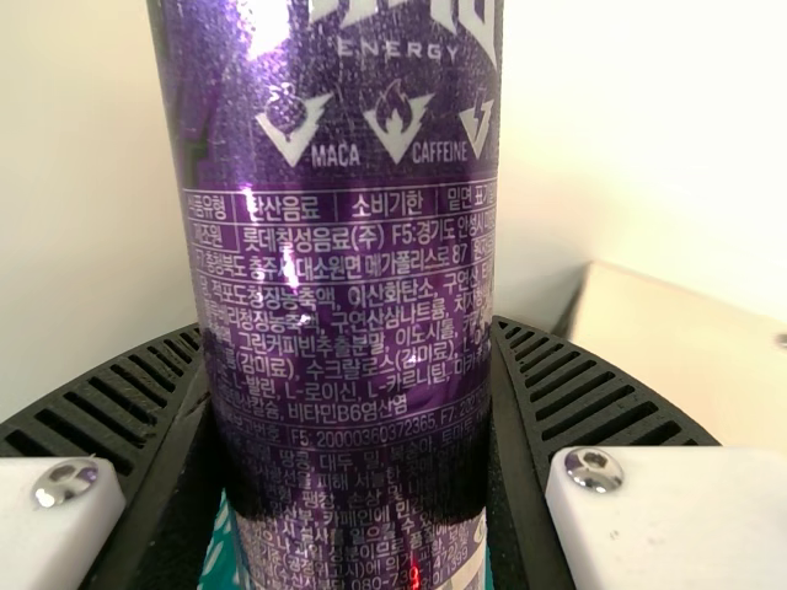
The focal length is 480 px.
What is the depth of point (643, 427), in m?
0.08
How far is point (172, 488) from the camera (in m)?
0.07
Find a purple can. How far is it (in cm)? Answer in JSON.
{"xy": [335, 125], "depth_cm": 6.6}
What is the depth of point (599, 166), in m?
0.36
